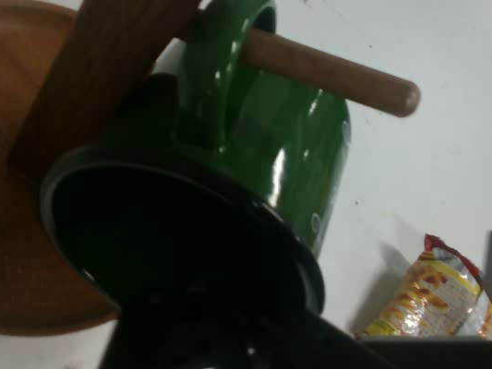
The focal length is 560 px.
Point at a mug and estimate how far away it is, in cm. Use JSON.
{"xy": [209, 180], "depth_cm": 14.1}
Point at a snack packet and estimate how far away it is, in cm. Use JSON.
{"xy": [440, 299], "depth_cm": 31.4}
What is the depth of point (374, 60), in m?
0.41
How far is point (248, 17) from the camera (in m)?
0.15
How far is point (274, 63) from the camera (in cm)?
14.2
